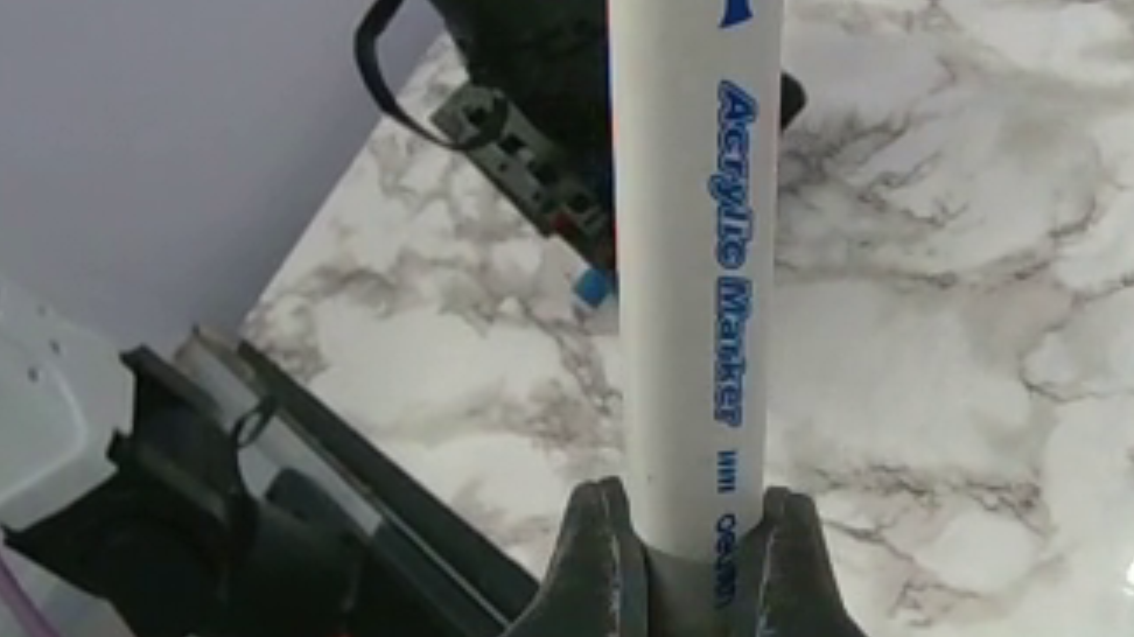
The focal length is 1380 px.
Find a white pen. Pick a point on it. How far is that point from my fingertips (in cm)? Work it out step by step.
Where the fingertips would meet: at (712, 529), depth ≈ 14.9 cm
White pen: at (701, 96), depth ≈ 10.0 cm
Forward = object depth − fingertip depth = 10.0 − 14.9 = -4.9 cm
Right of the fingertips ≈ 0.1 cm
Down from the fingertips ≈ -3.8 cm
Straight-line distance = √(forward² + right² + down²) = √((-4.9)² + 0.1² + (-3.8)²) = 6.2 cm
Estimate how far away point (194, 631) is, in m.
0.54
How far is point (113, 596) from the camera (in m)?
0.52
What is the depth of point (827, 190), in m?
0.55
